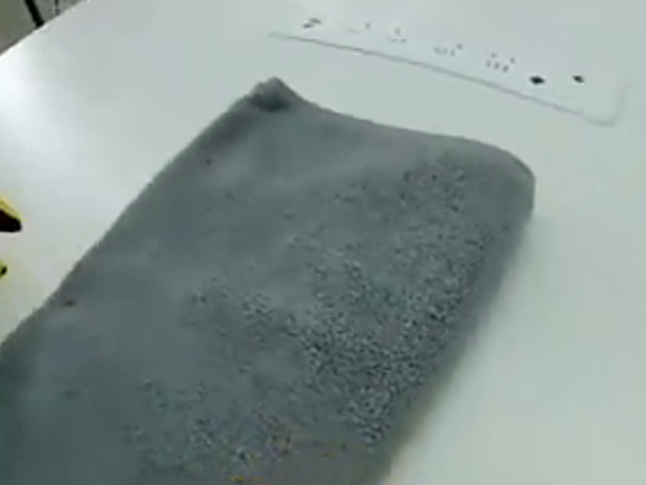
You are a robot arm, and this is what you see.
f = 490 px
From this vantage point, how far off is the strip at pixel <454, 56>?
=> 33.1 cm
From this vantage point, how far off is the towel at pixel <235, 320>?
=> 19.6 cm
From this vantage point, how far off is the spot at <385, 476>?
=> 15.8 cm
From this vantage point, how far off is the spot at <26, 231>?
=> 28.2 cm
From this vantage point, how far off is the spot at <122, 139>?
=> 32.8 cm
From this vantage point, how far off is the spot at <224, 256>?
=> 21.6 cm
